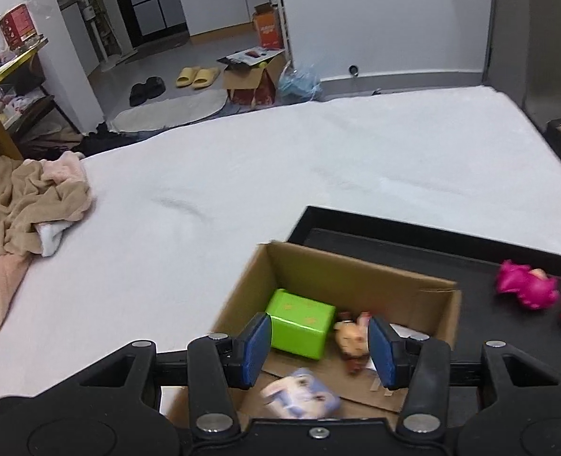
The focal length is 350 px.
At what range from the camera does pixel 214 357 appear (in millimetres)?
84

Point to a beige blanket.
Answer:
[2,227]

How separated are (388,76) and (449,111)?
1.08m

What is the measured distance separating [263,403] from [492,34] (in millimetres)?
1736

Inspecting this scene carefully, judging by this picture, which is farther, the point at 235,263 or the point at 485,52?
the point at 485,52

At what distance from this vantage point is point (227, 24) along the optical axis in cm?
238.7

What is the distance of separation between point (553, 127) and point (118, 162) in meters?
0.81

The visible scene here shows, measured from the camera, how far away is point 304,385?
9.69 inches

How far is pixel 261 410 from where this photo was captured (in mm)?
275

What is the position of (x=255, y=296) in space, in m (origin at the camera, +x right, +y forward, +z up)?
(-0.021, 0.280, -0.055)

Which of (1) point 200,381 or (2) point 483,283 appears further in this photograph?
(2) point 483,283

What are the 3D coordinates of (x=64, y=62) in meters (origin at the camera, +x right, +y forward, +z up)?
(-1.147, 1.433, 0.851)

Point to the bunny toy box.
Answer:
(302, 400)

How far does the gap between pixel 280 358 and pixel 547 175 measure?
43.9 centimetres

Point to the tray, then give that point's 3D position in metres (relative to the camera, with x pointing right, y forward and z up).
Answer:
(404, 251), at (0.136, 0.369, -0.026)

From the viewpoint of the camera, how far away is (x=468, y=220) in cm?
38.2

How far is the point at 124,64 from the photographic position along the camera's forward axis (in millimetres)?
2661

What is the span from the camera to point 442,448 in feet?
0.15

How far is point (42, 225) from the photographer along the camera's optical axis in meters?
0.49

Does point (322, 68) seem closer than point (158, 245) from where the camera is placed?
No
